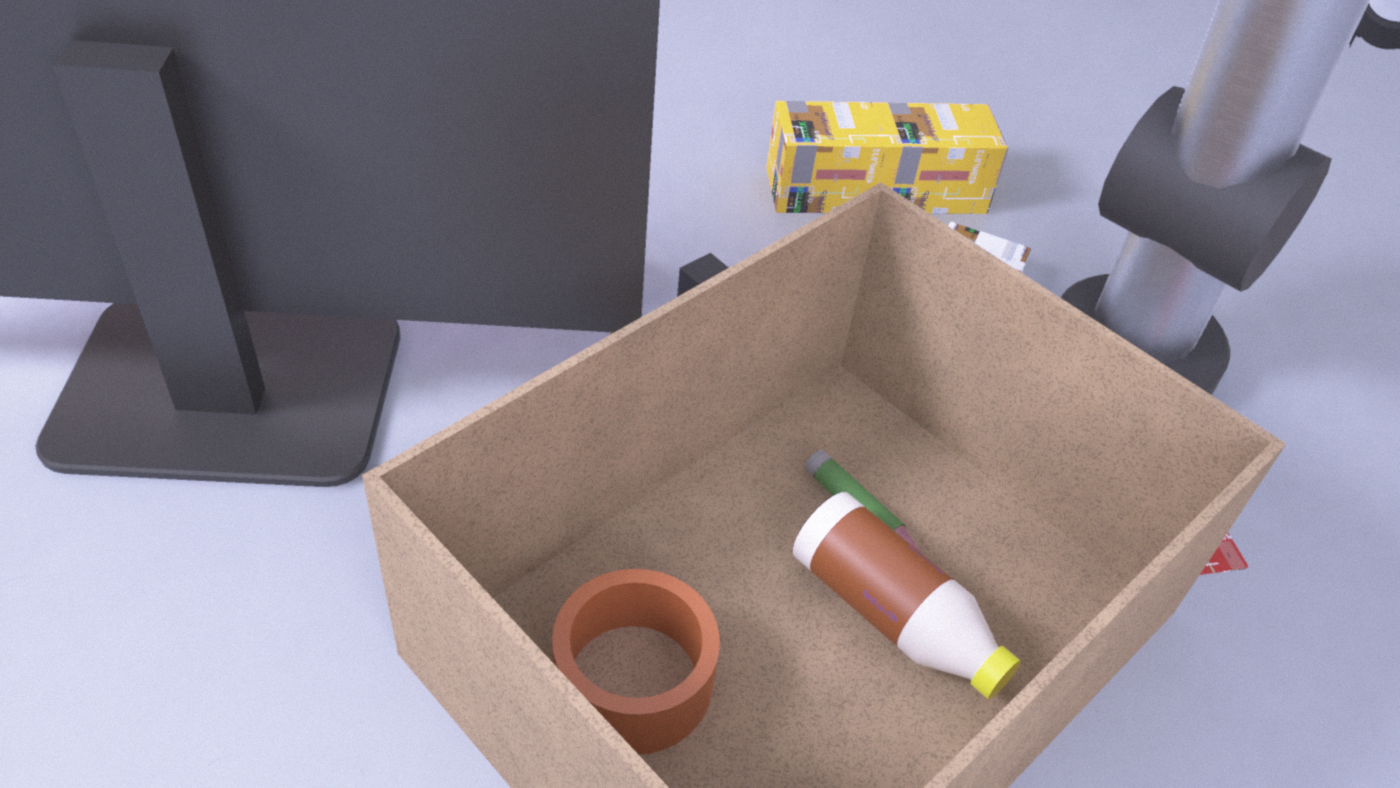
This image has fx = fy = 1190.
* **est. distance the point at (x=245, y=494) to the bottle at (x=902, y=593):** 17.1 inches
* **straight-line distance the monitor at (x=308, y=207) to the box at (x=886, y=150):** 19.4 inches
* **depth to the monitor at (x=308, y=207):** 28.7 inches
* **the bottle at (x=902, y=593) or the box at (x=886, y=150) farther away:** the box
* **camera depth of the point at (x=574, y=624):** 27.2 inches
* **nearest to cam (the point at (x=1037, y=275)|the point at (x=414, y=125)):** the point at (x=414, y=125)
